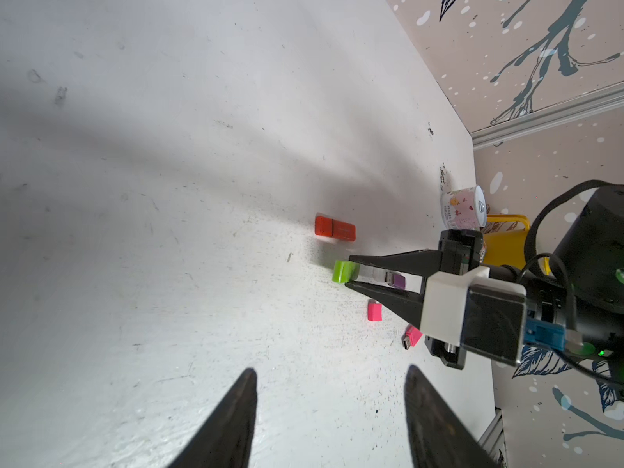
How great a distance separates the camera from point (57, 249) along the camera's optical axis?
129 millimetres

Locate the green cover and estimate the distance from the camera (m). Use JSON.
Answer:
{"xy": [340, 271], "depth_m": 0.235}

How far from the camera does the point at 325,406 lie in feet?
0.768

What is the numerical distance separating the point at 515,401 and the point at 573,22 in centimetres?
80.5

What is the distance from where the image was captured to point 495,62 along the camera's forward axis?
0.561 m

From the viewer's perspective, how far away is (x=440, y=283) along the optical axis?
0.136m

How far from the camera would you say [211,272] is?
17.6cm

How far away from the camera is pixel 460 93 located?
65.3 cm

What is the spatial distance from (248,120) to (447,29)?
528mm

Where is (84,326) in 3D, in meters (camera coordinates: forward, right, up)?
(0.133, -0.107, -0.041)

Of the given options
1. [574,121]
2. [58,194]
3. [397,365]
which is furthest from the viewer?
[574,121]

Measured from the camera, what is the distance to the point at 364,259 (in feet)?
0.768

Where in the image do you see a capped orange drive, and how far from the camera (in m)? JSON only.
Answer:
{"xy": [335, 234], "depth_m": 0.256}

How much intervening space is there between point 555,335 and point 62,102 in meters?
0.257

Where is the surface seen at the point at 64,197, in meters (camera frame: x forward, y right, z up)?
(0.132, -0.116, 0.016)

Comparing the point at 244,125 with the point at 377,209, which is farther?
the point at 377,209

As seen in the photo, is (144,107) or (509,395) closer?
(144,107)

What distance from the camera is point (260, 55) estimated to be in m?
0.223
